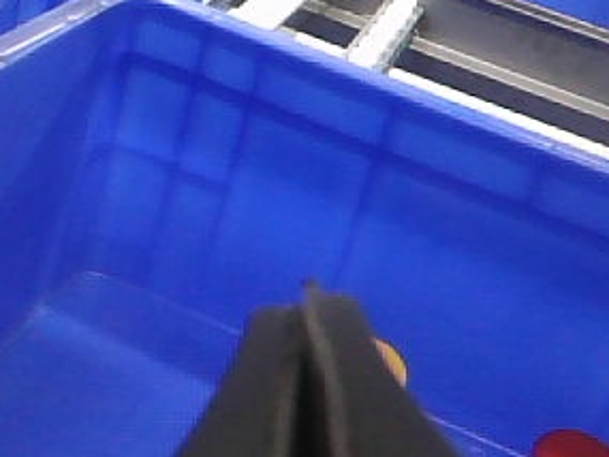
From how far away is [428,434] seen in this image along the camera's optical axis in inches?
3.46

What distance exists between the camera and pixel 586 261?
472 millimetres

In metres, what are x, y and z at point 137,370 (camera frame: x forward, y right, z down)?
(0.505, -0.078, 0.066)

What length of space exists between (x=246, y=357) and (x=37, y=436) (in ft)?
1.242

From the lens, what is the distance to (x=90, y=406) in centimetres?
47.9

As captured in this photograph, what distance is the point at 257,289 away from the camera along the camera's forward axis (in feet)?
1.734

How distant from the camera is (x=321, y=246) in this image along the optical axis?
50.7cm

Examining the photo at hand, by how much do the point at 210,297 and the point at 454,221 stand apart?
13.4cm

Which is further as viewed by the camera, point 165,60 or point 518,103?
point 518,103

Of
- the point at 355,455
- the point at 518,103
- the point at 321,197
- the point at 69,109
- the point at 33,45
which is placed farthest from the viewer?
the point at 518,103

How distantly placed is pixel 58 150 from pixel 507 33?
2.474ft

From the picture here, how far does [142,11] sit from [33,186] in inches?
3.70

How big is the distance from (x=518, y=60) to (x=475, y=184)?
2.284 ft

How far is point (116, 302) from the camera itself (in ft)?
1.764

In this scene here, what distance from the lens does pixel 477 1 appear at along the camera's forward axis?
111.5 cm

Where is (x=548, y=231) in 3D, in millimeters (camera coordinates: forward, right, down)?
(470, 107, 1)

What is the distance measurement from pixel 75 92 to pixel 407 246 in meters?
0.167

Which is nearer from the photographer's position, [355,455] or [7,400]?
[355,455]

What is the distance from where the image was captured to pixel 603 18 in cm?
146.6

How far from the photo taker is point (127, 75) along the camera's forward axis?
0.489 metres

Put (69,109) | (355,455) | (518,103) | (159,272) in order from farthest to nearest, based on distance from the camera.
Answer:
(518,103) → (159,272) → (69,109) → (355,455)

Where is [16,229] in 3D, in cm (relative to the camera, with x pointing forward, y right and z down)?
(45.5, -12.4, 0.0)

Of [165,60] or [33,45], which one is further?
[165,60]
